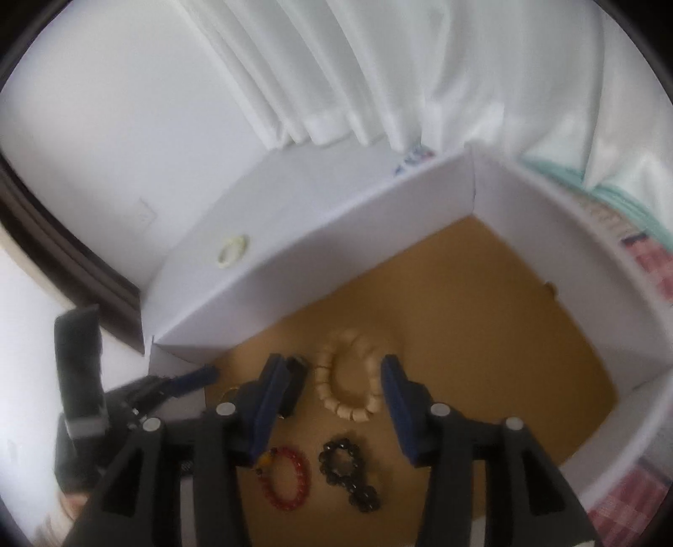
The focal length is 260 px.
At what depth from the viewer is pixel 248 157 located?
0.747m

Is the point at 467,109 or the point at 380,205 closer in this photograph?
the point at 380,205

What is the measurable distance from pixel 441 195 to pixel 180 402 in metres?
0.405

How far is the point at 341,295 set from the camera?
30.7cm

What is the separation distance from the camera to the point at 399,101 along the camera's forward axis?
1.169ft

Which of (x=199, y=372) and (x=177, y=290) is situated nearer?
(x=199, y=372)

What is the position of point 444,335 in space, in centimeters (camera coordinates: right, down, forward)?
(10.7, 4.4, 22.9)

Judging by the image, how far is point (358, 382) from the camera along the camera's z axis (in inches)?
9.50

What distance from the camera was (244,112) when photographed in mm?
650

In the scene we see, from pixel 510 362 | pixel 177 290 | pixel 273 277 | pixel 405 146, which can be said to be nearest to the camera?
pixel 510 362

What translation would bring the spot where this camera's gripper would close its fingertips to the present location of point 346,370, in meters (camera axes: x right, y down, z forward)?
(0.013, 0.045, 0.124)

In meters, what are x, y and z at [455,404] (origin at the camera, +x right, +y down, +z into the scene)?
(0.107, 0.099, 0.190)

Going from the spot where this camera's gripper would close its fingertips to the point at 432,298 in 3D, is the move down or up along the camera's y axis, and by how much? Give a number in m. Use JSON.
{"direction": "up", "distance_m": 0.027}

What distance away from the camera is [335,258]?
279 mm

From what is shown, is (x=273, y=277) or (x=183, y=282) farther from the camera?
(x=183, y=282)

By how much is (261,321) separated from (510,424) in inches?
11.61

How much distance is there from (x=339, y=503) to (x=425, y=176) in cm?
32.8

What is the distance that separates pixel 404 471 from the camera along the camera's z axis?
17.6 cm

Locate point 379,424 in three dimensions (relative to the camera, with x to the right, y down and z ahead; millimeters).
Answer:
(43, 122, 210)

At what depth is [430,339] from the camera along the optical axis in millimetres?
233

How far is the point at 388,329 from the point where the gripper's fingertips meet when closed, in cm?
14.1

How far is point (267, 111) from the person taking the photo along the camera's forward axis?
2.037 ft

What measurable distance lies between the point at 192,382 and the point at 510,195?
1.159 ft

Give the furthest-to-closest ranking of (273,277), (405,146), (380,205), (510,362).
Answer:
(405,146) > (273,277) > (380,205) > (510,362)

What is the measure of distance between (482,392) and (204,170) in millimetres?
861

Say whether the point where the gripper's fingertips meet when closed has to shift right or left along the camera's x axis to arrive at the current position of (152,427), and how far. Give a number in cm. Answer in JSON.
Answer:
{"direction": "left", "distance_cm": 6.4}

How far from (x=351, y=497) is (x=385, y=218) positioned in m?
0.274
